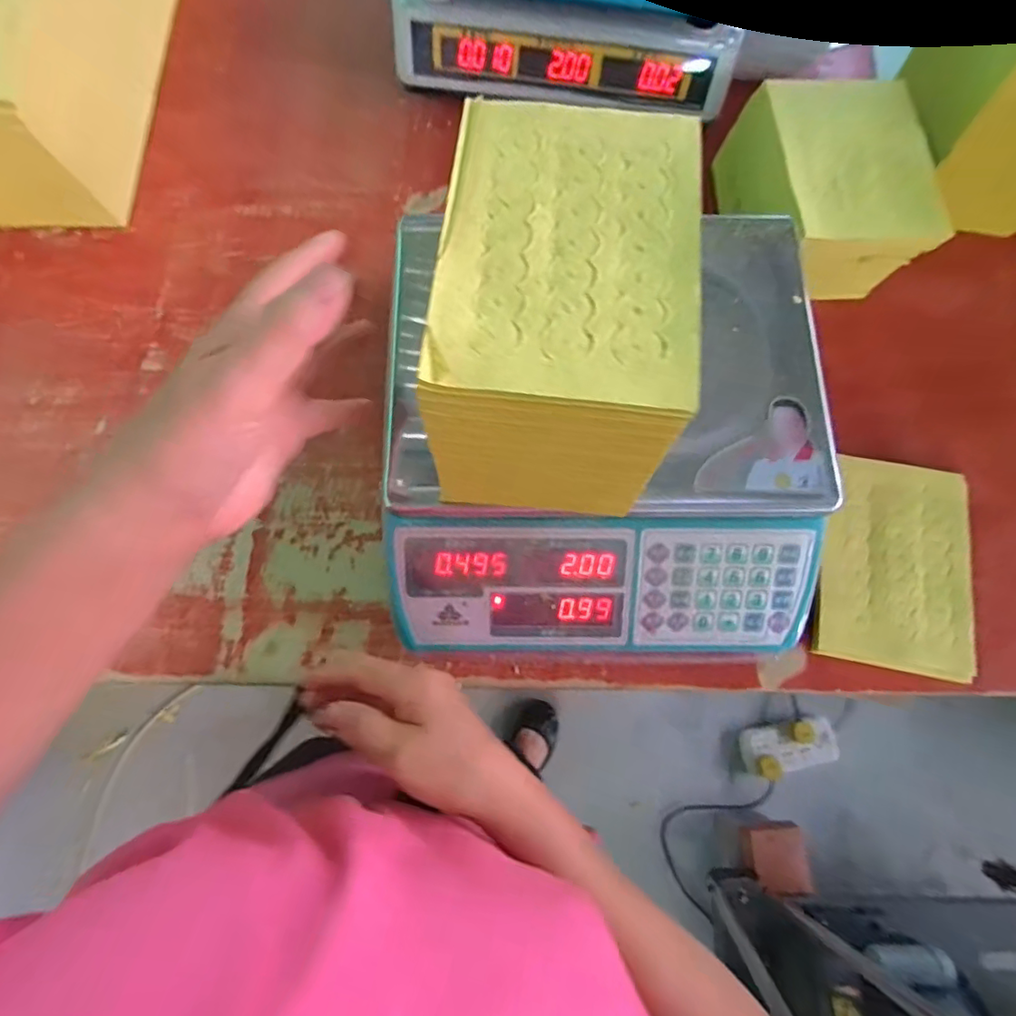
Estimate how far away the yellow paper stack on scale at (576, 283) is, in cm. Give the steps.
Endpoints: (557, 104), (557, 512)
True size ≈ 22.6 cm
Size in the image = 512 - 104 = 408 px
Focal length ≈ 550 px
Depth = focal length * true size / size in the image = 550 * 22.6 / 408 = 30.5 cm
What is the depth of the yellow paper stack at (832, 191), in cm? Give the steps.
Endpoints: (713, 189), (941, 191)
True size ≈ 20.1 cm
Size in the image = sqrt((941 - 713)^2 + (191 - 189)^2) = 228 px
Depth = focal length * true size / size in the image = 550 * 20.1 / 228 = 48.5 cm
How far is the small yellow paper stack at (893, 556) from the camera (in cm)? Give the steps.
Endpoints: (893, 463), (893, 671)
True size ≈ 16.4 cm
Size in the image = 671 - 463 = 208 px
Depth = focal length * true size / size in the image = 550 * 16.4 / 208 = 43.4 cm
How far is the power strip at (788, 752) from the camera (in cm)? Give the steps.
Endpoints: (740, 759), (836, 736)
True size ≈ 22.1 cm
Size in the image = sqrt((836 - 740)^2 + (759 - 736)^2) = 99 px
Depth = focal length * true size / size in the image = 550 * 22.1 / 99 = 122.8 cm
